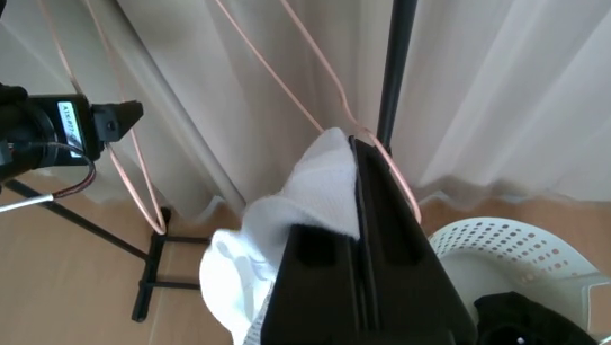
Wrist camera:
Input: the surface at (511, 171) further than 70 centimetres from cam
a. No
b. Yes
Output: b.
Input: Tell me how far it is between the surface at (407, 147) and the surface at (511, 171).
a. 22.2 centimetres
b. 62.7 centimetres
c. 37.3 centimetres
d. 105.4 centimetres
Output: c.
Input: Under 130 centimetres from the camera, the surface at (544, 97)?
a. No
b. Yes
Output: b.
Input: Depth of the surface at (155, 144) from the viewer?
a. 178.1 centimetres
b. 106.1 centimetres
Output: b.
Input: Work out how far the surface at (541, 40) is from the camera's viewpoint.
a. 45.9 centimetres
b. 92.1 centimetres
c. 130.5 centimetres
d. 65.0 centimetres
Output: d.
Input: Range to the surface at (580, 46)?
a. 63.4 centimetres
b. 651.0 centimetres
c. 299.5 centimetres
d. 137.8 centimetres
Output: a.
